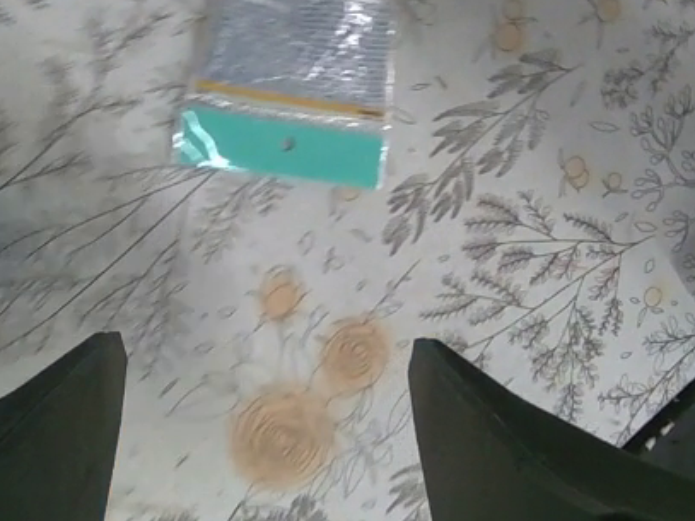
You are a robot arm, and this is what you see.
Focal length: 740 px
1. Does the surface at 164,308 fall at a range of less than 60 cm from the camera? Format: JSON
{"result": true}
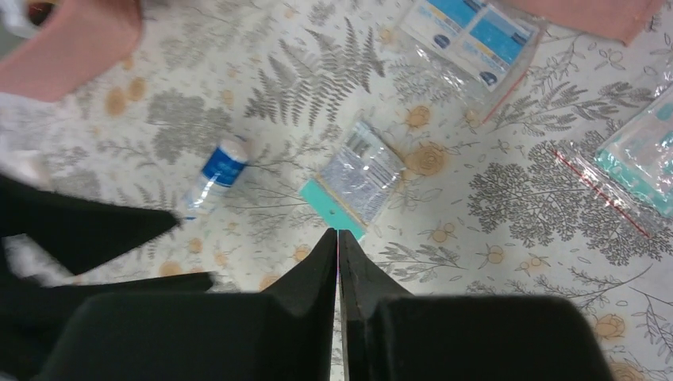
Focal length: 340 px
2. Does the surface at 443,308 fall at a range of less than 6 cm from the camera? Format: JSON
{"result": true}
